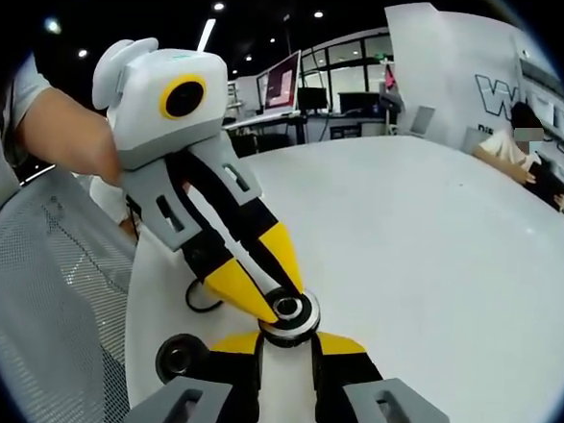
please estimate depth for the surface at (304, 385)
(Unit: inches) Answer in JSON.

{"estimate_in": 3.4}

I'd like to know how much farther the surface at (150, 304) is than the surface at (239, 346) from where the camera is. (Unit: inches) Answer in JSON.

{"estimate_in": 2.7}

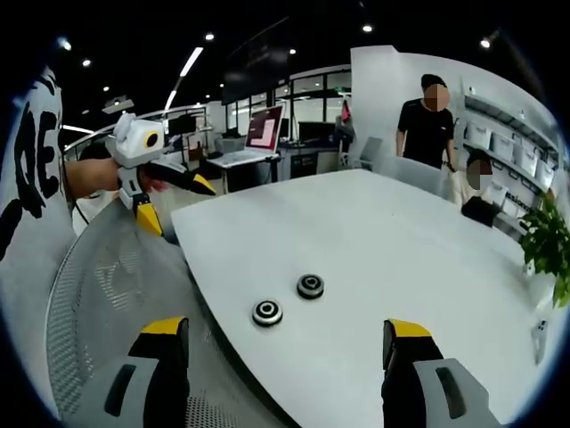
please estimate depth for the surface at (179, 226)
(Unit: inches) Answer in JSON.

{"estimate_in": 18.3}

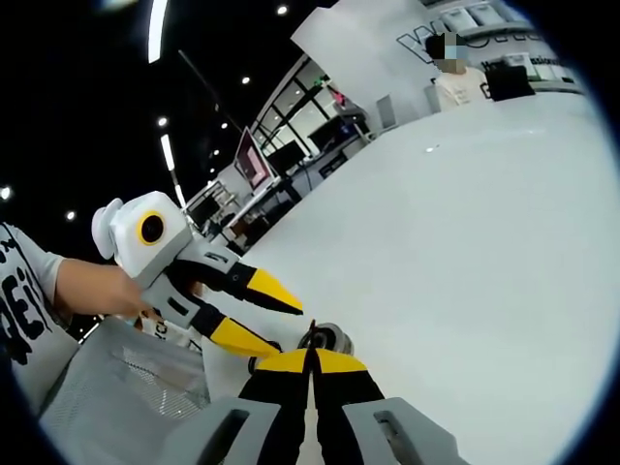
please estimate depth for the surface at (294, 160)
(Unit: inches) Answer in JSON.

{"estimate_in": 93.0}

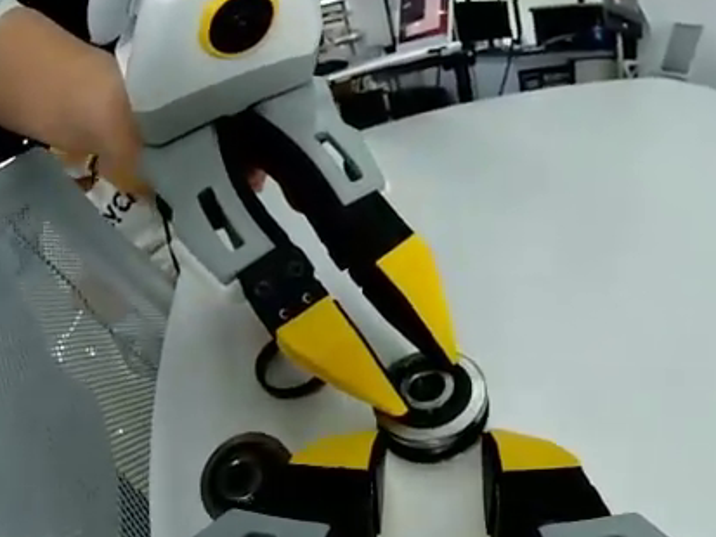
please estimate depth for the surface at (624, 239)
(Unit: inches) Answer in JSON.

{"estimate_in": 7.2}

